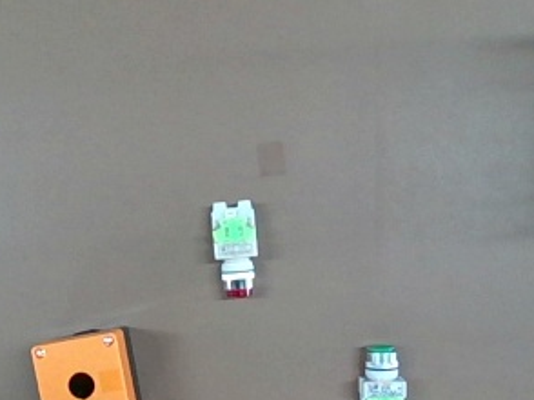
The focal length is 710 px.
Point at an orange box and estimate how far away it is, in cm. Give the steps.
Location: (88, 384)
Endpoints: (39, 390), (135, 374)
Span in the image = √((135 - 39)² + (390 - 374)²) = 97 px
True span ≈ 8.0 cm
Depth = focal length × true span / span in the image = 710 × 8.0 / 97 = 58.6 cm
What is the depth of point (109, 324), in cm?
63.5
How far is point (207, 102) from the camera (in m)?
0.621
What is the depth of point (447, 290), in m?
0.629
